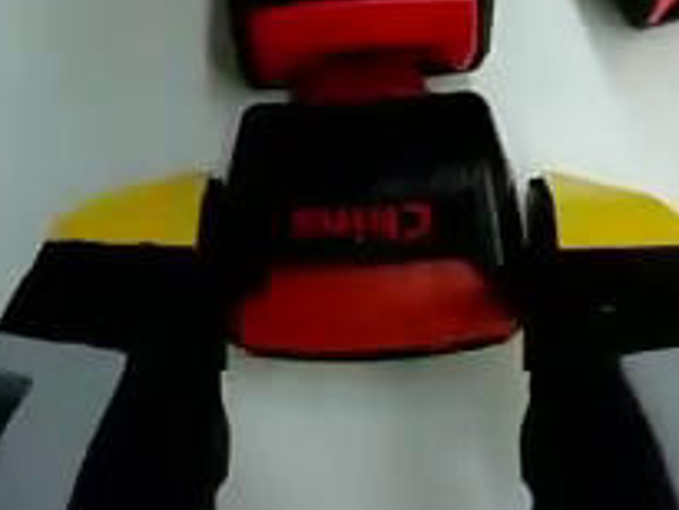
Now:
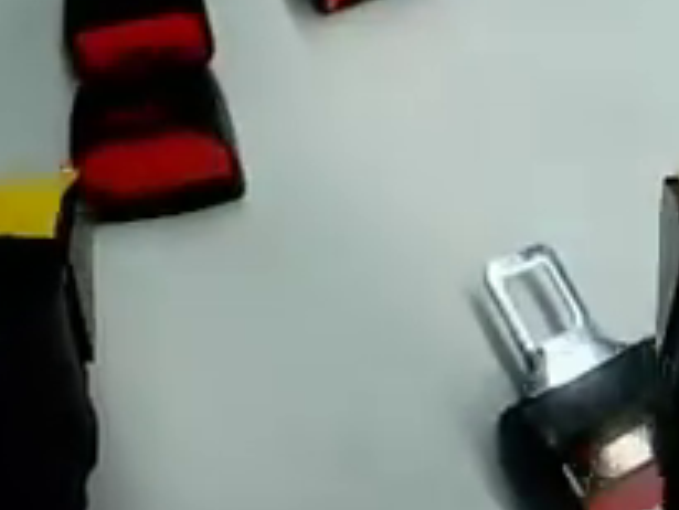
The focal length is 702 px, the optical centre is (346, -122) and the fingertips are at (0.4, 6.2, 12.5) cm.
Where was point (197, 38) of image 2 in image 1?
[466, 36]
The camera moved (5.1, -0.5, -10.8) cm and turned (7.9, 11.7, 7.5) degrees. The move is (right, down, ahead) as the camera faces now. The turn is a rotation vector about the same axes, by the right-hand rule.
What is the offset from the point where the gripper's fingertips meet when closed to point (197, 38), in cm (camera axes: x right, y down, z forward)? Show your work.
Same point in image 1: (466, 36)
Lens distortion: small
Without the rotation = (466, 36) rotated by (-7.9, -11.7, -7.5) degrees = (350, 130)
Parallax in x = 350 - 197 = 153 px
Pixels from centre = 350 - 346 = 4 px
Depth = (focal length * move right - pixels from centre * move ahead) / parallax = (702 * 5.1 - 4 * (-10.8)) / 153 = (3580.2 - (-43.2)) / 153 = 3623.4 / 153 = 23.7 cm
Right of the camera ~ -5.2 cm
Down from the camera ~ 5.6 cm
Offset = (right, down, depth) - fingertips = (-5.2, 5.6, 23.7) - (0.4, 6.2, 12.5) = (-5.6, -0.6, 11.2) cm
Would the fingertips close on that exact spot? no
